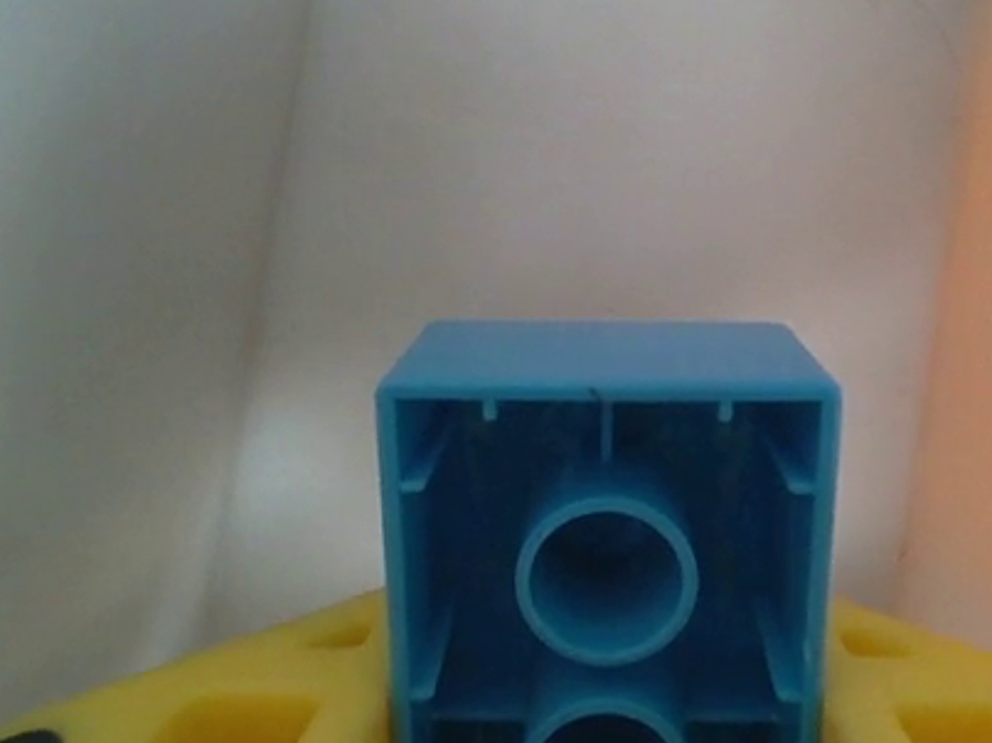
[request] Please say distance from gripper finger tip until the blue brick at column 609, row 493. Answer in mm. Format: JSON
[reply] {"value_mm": 28}
